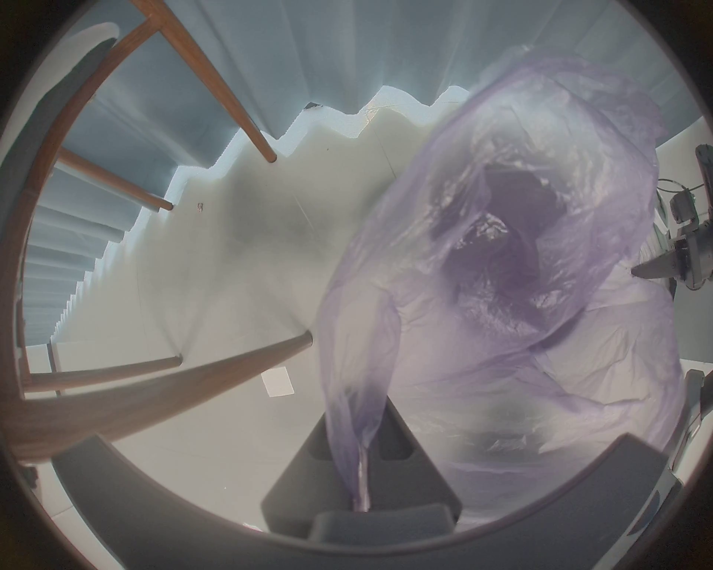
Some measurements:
How far is the surface at (296, 284) from where the picture was taken in centimetres? A rough figure will do.

40

Estimate the distance that separates the surface at (320, 203) and the surface at (194, 248). Report lengths in centimetres. A rough figure will do.

37

At what distance from the camera does the surface at (194, 248) appear in centimetres? A rough figure will do.

42

How far away from the viewer does the surface at (265, 396) sit in centimetres? A rough figure will do.

38

distance from the surface at (357, 115) to the surface at (267, 300) in centimetres? A rough figure will do.

55

Compute the depth of the surface at (267, 300) in camera coordinates. Report lengths in centimetres. A rough figure will do.

40

